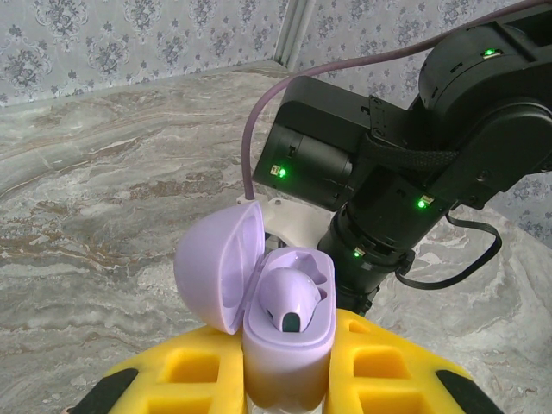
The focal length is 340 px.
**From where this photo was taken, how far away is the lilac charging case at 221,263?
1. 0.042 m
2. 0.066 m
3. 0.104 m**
2

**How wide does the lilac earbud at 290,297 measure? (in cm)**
1.3 cm

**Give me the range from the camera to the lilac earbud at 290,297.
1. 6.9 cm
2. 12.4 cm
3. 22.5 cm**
1

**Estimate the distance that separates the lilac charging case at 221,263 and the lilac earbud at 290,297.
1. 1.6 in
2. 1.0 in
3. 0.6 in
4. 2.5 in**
3

